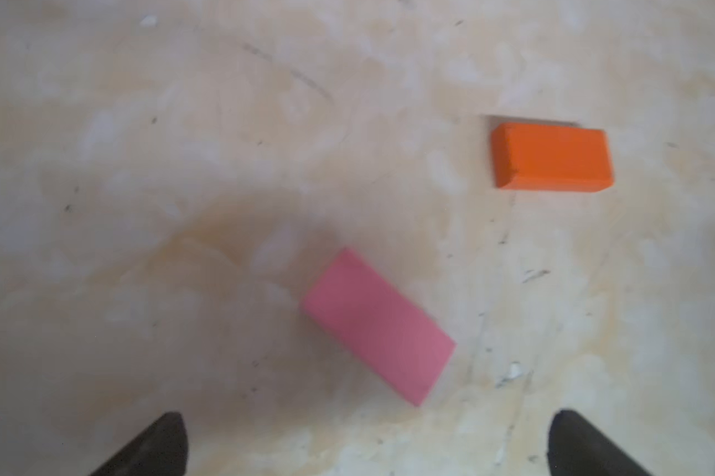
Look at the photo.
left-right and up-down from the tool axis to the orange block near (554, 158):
Right 9.3 cm / up 3.1 cm
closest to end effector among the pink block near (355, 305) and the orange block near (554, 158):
The pink block
